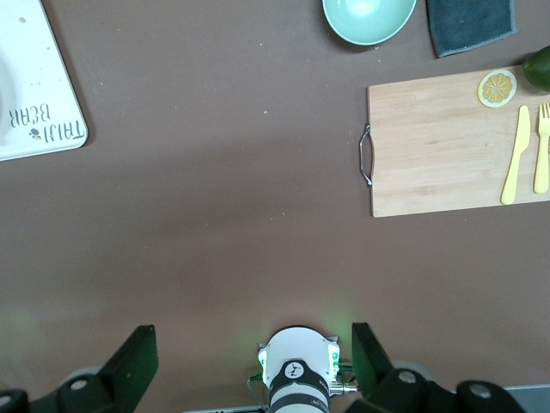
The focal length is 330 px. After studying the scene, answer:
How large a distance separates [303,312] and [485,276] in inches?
14.98

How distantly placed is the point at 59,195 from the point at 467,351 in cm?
93.2

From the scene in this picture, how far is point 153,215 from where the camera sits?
0.67m

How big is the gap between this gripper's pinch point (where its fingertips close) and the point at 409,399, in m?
0.09

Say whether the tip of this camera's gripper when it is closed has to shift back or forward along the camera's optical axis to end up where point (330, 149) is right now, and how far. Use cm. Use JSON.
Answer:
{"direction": "forward", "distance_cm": 43.5}

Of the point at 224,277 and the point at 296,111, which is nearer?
the point at 296,111

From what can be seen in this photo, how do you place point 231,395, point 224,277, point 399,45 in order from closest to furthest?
point 399,45 < point 224,277 < point 231,395

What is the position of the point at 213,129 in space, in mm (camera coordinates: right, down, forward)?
(-114, -141, 599)

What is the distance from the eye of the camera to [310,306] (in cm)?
72.0

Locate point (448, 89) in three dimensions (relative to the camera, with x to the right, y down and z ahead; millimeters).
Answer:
(282, -194, 543)

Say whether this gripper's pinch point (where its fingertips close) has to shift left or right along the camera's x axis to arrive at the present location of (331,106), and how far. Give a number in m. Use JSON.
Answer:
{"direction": "right", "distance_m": 0.105}

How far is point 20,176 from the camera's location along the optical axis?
0.65 m

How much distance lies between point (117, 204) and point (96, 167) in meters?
0.08

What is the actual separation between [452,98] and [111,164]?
0.62 meters

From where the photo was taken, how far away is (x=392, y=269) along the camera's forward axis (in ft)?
2.22

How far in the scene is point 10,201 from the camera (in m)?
0.67

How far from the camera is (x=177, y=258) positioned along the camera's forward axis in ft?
2.29

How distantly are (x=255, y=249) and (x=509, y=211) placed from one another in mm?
489

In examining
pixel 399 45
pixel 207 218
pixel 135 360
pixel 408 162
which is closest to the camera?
pixel 135 360

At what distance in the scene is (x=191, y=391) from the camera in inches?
32.63

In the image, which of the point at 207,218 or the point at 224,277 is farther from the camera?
the point at 224,277

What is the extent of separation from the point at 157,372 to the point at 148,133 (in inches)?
22.98

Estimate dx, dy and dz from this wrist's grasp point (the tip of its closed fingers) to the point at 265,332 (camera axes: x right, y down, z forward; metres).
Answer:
(-0.016, 0.222, 0.588)

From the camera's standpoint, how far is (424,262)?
0.67m

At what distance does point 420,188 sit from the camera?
1.984 feet

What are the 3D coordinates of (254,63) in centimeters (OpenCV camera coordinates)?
(-3.7, -24.2, 55.6)
